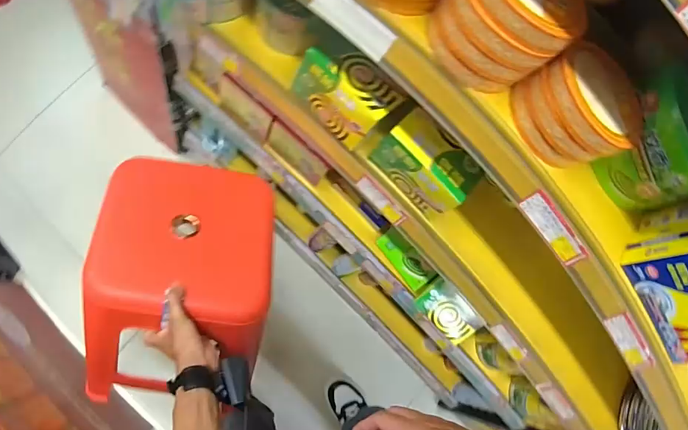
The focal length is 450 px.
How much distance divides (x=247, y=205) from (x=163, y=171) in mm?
152

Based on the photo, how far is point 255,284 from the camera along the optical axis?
0.66 metres

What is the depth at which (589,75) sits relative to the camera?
0.36 metres

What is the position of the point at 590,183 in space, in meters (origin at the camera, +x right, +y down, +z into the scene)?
(0.273, -0.043, 0.447)

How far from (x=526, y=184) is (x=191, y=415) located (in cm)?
44.0

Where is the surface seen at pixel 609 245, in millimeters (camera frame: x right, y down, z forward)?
(305, 23, 451)

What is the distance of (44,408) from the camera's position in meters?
0.67

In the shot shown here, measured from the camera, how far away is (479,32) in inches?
14.02

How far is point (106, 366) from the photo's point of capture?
700 mm

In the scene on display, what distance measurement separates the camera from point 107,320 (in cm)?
60.0

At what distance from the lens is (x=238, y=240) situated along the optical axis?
0.68m

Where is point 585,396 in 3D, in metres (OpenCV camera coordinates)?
(0.454, 0.301, 0.690)

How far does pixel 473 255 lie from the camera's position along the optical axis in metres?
0.68

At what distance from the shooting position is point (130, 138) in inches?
51.27
